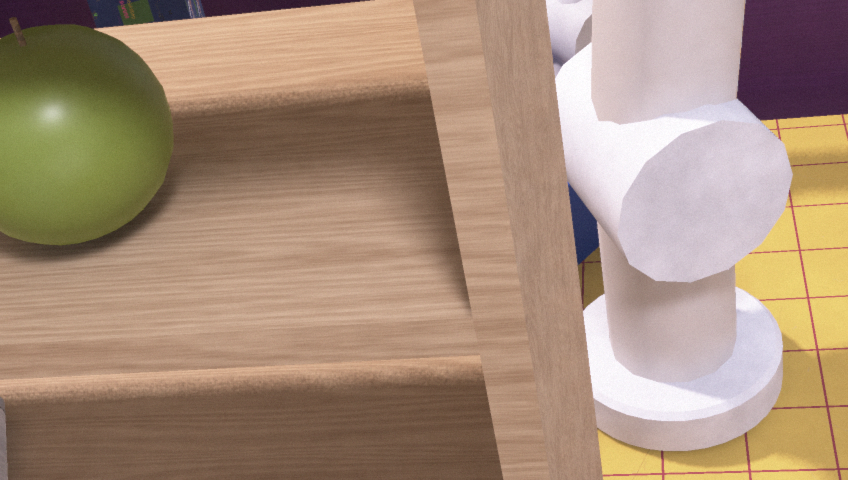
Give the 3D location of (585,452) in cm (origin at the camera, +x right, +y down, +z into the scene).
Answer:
(7.9, 10.4, 64.9)

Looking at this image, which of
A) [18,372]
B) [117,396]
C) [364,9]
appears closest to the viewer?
[18,372]

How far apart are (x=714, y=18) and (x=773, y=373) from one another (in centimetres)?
25.4

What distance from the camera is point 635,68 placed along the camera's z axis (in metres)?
0.694

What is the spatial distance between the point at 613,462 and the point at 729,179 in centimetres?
21.0

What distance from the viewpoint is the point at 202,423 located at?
646 millimetres

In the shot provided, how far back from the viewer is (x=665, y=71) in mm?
689

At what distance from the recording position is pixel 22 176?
439 mm

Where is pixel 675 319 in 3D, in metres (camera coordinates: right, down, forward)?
(0.151, 0.048, 0.791)

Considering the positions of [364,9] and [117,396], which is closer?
[364,9]

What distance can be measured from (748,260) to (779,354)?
0.136 meters

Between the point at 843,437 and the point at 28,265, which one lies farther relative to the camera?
the point at 843,437

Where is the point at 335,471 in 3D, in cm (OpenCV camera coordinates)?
(-4.1, 10.6, 60.7)

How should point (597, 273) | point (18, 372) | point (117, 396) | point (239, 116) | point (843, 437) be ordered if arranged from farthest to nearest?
point (597, 273) → point (843, 437) → point (117, 396) → point (239, 116) → point (18, 372)

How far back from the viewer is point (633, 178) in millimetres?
696

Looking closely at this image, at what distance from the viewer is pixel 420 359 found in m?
0.656

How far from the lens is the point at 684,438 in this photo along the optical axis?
2.667ft

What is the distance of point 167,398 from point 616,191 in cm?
25.8

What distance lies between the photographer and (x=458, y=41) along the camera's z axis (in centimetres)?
35.5

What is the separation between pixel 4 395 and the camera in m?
0.687

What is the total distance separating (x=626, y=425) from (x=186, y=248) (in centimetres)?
42.3

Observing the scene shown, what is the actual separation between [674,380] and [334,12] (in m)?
0.356
